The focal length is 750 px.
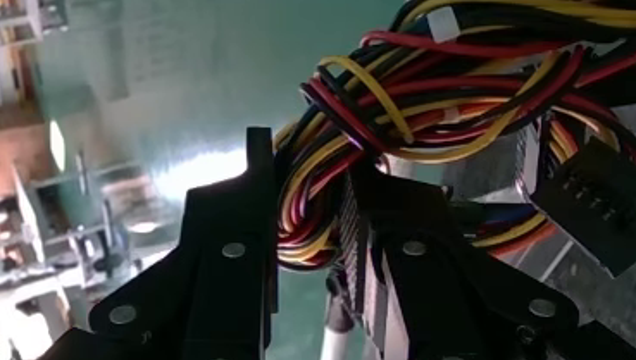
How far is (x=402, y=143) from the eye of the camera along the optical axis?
15.0cm

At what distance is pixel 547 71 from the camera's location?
15.0 centimetres

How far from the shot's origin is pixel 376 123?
0.149 m

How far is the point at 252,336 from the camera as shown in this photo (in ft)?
0.339

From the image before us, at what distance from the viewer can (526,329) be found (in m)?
0.112
